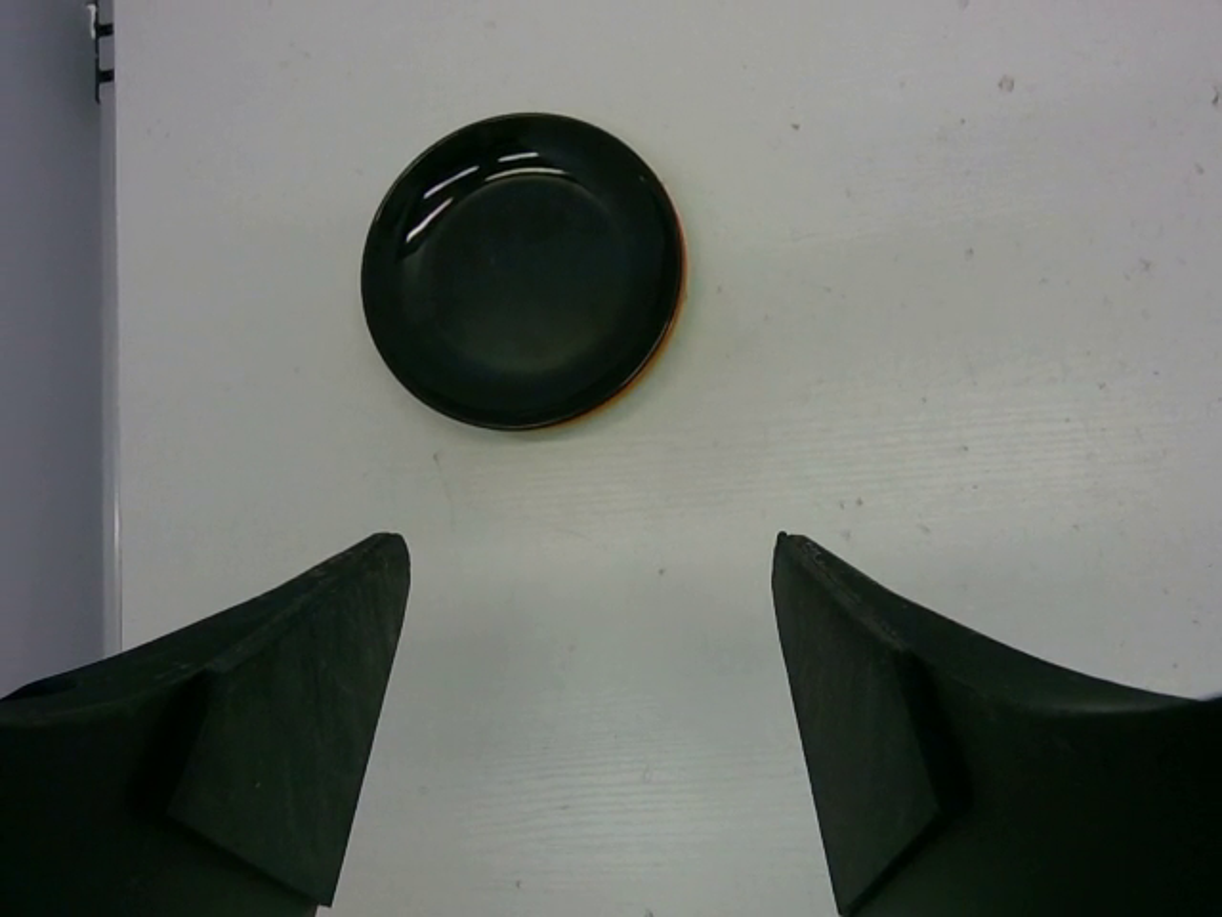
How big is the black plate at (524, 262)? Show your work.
True size ~ 15.0 cm
Edges: (361, 272), (682, 272)
Apparent size = 682 - 361 = 321 px
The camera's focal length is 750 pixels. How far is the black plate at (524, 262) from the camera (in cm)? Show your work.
Distance = focal length * true size / apparent size = 750 * 15.0 / 321 = 35.0 cm
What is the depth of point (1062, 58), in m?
0.34
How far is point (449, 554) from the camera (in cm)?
35.9
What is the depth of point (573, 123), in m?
0.34
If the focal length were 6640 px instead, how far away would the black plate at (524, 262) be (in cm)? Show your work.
Distance = focal length * true size / apparent size = 6640 * 15.0 / 321 = 310.3 cm
